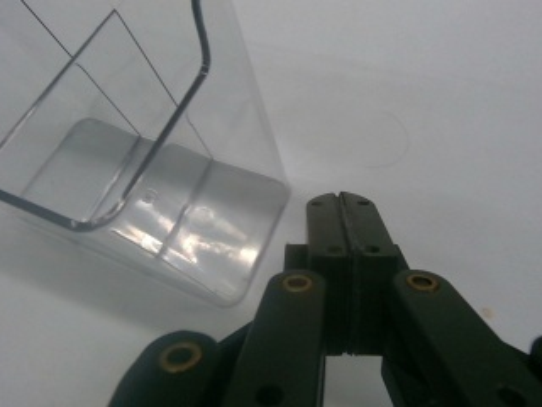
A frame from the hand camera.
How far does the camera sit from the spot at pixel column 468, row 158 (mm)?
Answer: 153
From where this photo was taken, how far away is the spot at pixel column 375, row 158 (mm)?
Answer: 163
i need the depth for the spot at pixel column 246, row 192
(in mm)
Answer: 169
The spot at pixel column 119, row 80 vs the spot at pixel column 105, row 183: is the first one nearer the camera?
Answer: no
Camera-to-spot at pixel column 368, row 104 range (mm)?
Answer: 176
